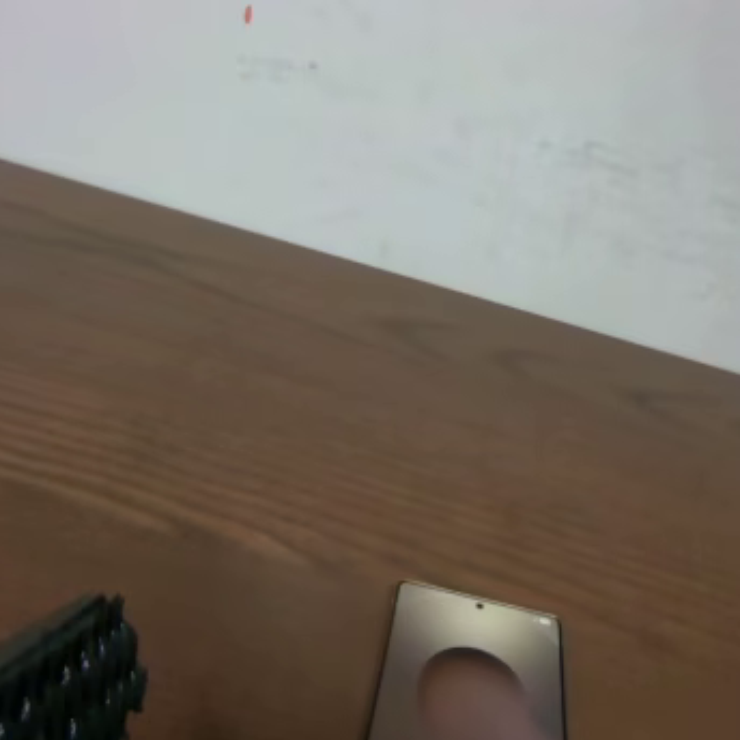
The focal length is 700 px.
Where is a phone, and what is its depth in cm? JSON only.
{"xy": [467, 719], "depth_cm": 27.2}
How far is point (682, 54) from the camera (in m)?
0.519
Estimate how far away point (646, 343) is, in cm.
63.5
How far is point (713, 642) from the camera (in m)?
0.349
